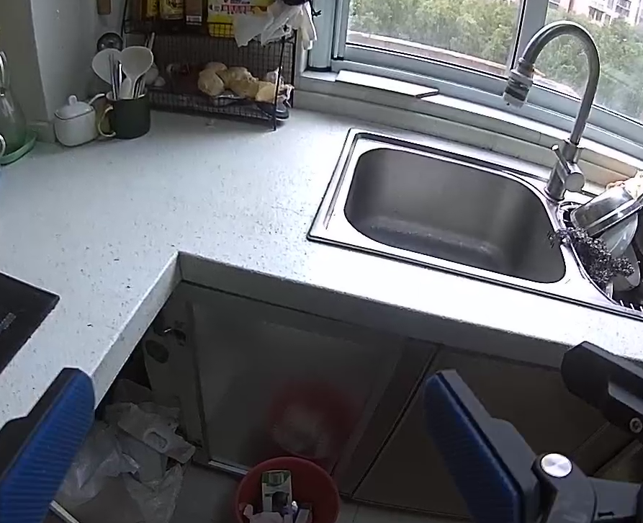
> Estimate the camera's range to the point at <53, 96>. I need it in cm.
73.1 cm.
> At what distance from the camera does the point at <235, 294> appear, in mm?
589 mm.
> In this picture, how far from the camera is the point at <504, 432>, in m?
0.088 m.
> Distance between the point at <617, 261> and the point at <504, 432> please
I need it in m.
0.729 m.
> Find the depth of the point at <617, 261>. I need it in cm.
63.9 cm.
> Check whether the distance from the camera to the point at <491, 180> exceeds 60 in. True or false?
False.
